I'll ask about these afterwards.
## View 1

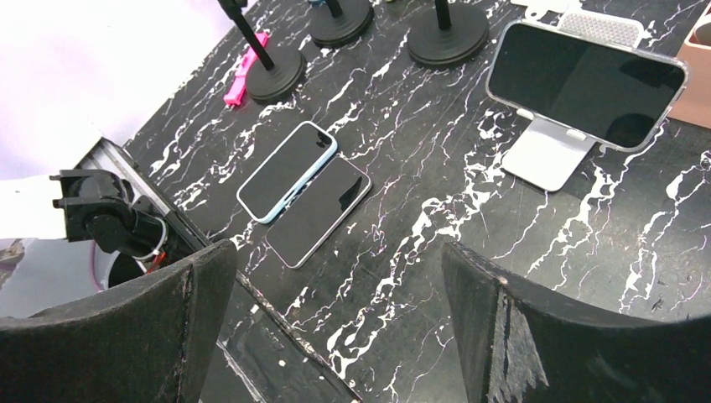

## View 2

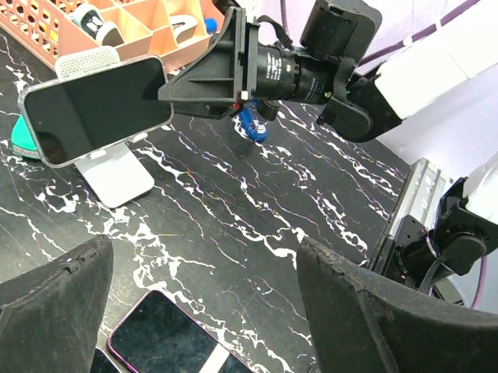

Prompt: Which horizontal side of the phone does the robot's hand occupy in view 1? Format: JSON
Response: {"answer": "left"}

